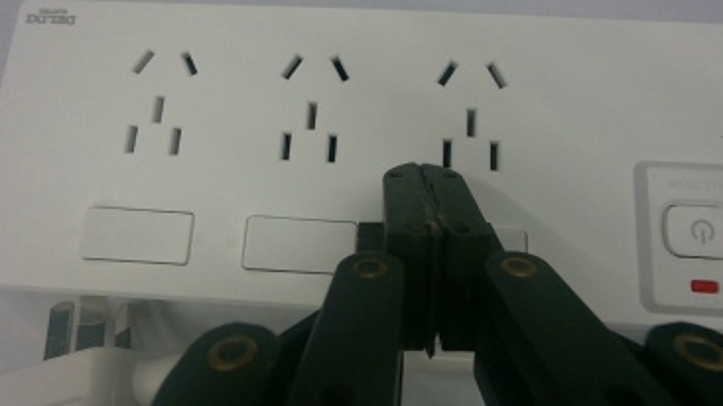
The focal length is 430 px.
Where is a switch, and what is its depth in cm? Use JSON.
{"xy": [702, 235], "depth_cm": 10.7}
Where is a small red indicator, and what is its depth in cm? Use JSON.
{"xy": [702, 286], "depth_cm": 10.5}
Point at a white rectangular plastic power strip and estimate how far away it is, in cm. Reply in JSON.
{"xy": [203, 131], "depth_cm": 11.9}
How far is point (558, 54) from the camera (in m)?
0.120
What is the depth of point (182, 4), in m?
0.128
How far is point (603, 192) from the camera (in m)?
0.112
